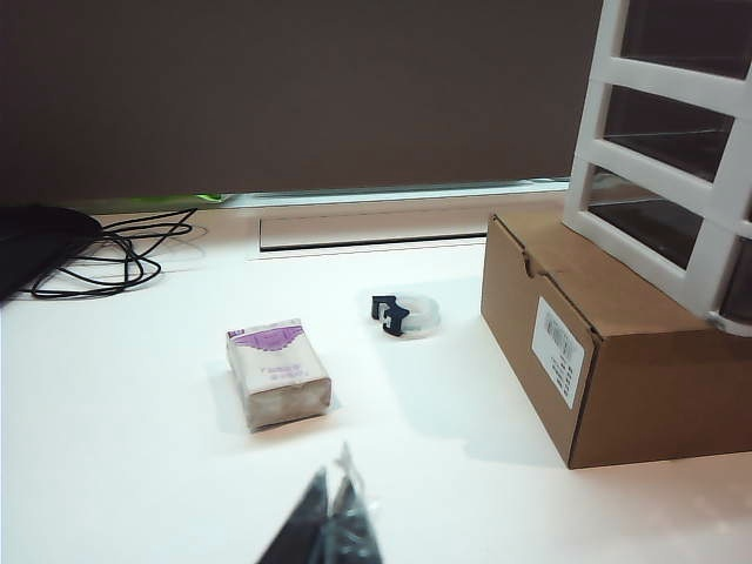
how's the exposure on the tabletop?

Very bright, nearly washed out

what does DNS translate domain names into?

IP addresses

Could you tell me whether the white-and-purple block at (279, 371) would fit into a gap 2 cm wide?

No.

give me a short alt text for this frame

Gripper over a white table with assorted items

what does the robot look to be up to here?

Probably reaching for a small tabletop item

